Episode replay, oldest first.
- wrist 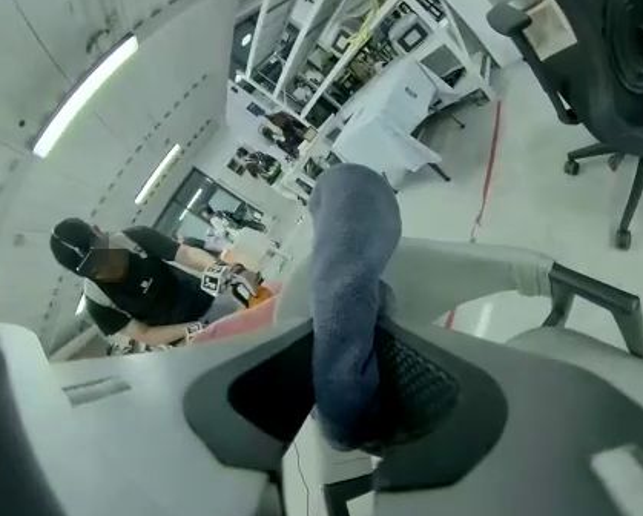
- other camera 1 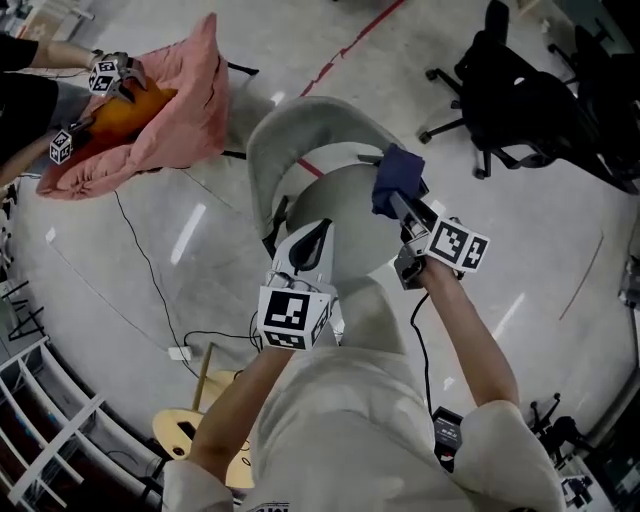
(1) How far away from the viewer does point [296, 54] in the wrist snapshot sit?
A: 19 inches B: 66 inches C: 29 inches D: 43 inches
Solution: B
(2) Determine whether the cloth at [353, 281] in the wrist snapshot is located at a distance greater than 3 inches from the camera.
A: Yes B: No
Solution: A
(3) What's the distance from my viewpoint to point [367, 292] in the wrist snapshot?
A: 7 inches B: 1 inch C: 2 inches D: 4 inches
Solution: D
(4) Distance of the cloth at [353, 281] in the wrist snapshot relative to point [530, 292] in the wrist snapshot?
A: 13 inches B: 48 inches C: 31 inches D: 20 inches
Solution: A
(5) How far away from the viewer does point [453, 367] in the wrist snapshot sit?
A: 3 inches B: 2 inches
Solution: A
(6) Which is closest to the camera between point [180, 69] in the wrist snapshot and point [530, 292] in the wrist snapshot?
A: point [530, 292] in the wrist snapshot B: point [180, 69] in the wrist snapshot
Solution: A
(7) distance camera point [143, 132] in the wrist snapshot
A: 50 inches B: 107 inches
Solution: B
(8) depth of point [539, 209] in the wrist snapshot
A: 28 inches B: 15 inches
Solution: A
